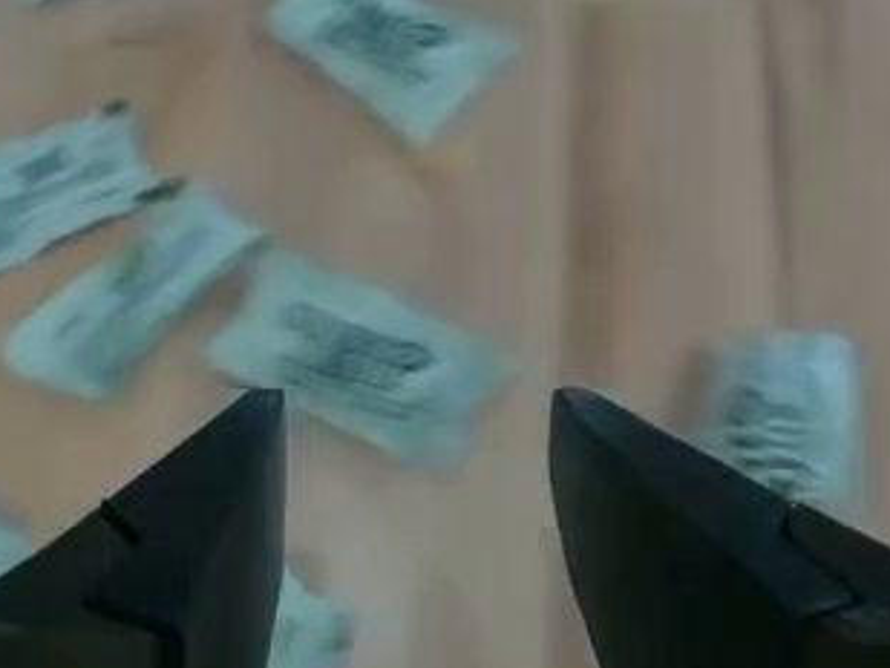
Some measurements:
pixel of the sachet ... (358, 358)
